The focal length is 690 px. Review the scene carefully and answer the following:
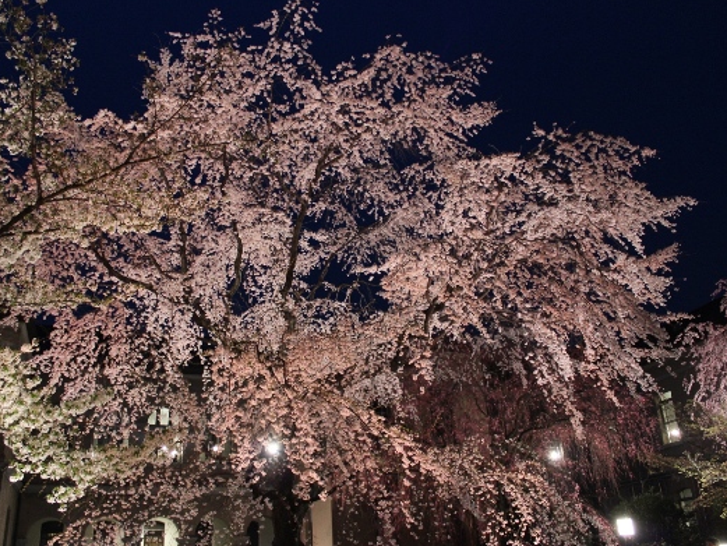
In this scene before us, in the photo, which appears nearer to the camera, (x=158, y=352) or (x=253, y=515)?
(x=158, y=352)

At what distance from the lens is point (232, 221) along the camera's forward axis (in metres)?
12.4

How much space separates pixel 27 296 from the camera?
25.9 ft

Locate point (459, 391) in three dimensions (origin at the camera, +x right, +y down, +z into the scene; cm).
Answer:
(254, 313, 1831)

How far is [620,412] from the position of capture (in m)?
19.9

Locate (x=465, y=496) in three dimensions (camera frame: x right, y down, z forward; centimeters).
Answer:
(200, 439, 1364)

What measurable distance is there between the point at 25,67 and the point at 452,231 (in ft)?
23.8

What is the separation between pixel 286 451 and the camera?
1221 cm

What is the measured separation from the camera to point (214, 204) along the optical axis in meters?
11.3

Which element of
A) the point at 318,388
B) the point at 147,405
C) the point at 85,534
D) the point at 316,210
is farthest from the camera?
the point at 85,534

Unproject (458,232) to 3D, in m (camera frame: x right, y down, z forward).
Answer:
(1.58, -0.67, 11.56)

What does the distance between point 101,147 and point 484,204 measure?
6.72m

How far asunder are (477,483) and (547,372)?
8.49ft

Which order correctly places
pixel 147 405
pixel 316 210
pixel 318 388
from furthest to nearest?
1. pixel 147 405
2. pixel 316 210
3. pixel 318 388

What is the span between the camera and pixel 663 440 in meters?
26.1

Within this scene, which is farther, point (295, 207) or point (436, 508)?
point (436, 508)

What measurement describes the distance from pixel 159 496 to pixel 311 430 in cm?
689

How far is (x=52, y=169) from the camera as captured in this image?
7.69 m

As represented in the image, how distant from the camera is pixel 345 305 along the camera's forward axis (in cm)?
1347

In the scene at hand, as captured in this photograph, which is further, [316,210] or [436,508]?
[436,508]

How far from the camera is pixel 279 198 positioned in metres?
13.4

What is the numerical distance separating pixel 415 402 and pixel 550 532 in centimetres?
449

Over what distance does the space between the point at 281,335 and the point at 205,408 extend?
2359 millimetres
